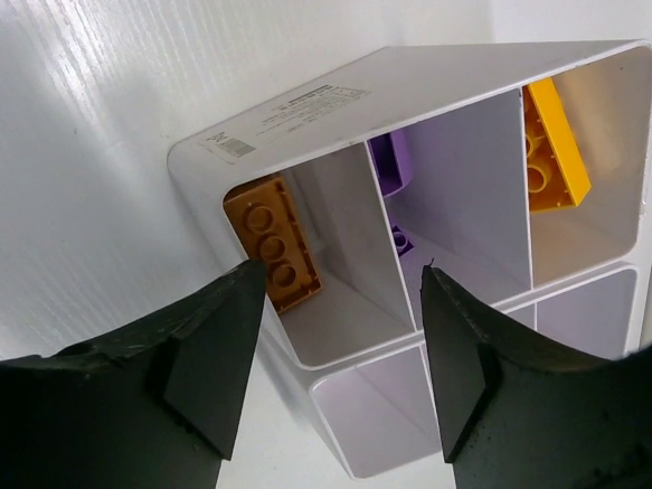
Prompt: How far in the gripper's pointing direction does the orange lego near x=260, y=208 lie beyond the fingertips?
Response: 4 centimeters

Prompt: Determine if the end effector, advanced 1.2 centimeters along its pointing direction, would still be short of the white translucent plastic organiser tray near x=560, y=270.
Response: yes

Prompt: You're trying to reach the orange lego near x=260, y=208. Move left or right?
Response: left

Prompt: Does the white translucent plastic organiser tray lie on the left-hand or right-hand side of the gripper?
Response: right

